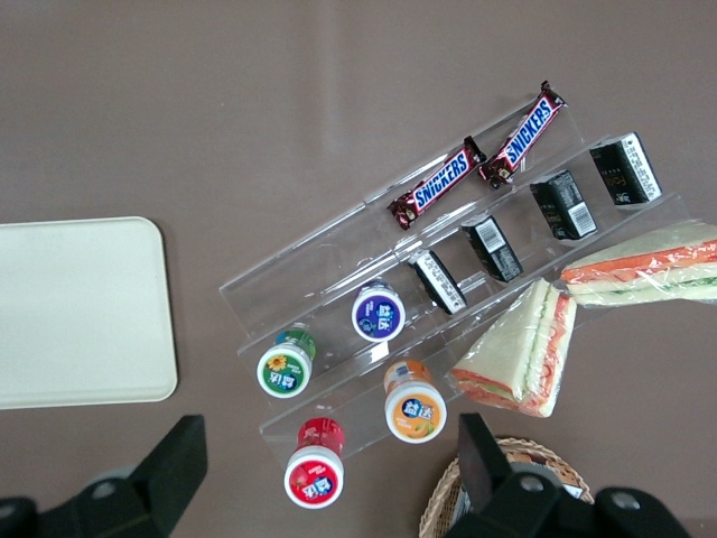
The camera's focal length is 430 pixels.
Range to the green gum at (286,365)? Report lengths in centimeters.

45.2 cm

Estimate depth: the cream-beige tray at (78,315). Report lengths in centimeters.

61.7 cm

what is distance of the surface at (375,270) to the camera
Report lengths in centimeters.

60.5 cm

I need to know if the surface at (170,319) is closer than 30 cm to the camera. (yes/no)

no

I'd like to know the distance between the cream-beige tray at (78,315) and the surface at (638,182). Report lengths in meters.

0.752 m

